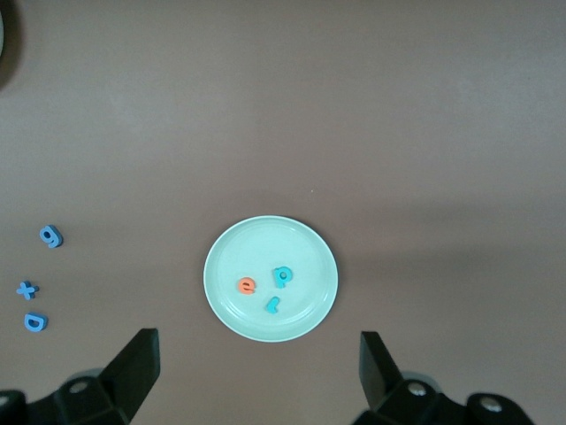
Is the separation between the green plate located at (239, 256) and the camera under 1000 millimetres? Yep
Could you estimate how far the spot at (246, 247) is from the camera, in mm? 518
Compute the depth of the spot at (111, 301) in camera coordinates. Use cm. 54.9
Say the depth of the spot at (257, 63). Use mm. 471
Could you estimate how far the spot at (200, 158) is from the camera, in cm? 49.9
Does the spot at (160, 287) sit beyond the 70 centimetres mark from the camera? Nope
